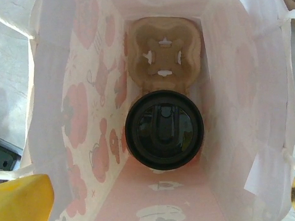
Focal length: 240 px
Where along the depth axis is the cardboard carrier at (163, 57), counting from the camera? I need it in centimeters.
38.2 cm

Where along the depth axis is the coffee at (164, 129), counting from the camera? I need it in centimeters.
26.1 cm

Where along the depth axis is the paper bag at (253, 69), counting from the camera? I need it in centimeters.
17.8 cm

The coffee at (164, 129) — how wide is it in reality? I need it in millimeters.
87 mm

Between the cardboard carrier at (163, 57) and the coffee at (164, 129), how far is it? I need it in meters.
0.155 m

